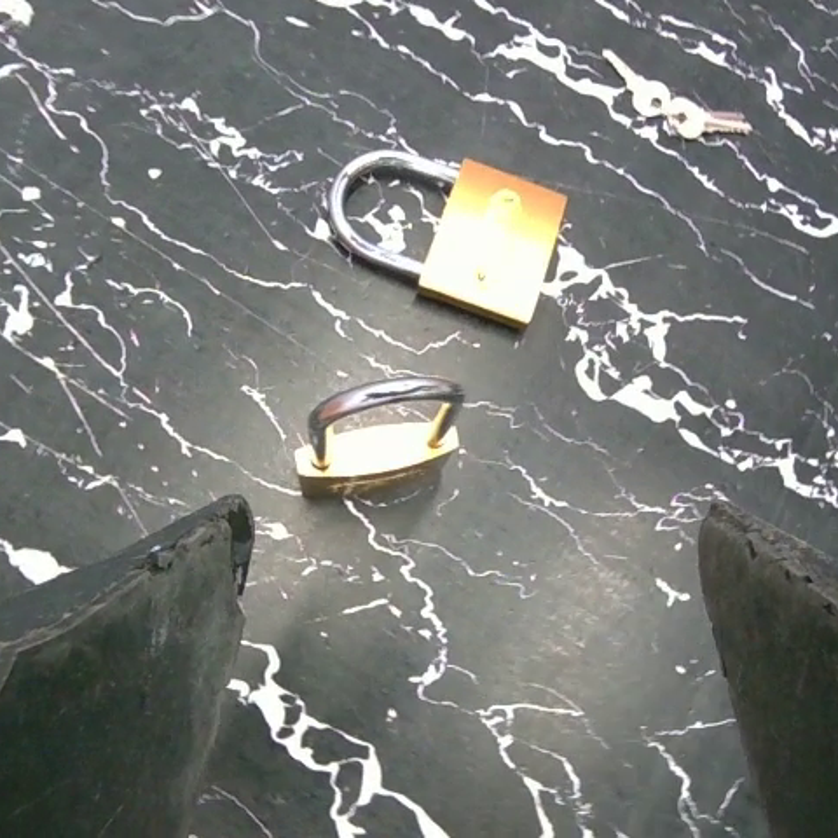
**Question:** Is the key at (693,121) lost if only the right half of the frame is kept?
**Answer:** No.

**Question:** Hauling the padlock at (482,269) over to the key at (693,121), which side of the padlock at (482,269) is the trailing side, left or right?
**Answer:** Left.

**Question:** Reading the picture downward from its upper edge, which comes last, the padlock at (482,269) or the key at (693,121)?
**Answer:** The padlock.

